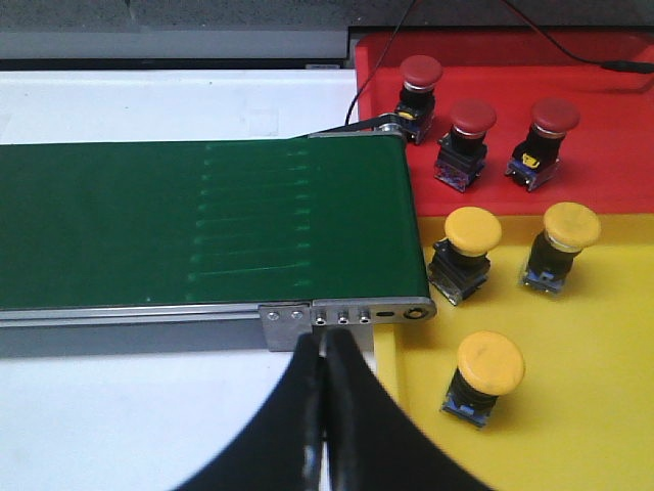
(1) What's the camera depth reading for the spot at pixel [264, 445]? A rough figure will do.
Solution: 3 inches
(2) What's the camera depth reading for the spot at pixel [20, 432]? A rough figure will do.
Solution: 14 inches
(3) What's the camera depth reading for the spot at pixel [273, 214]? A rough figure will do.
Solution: 14 inches
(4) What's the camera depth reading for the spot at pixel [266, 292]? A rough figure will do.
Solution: 13 inches
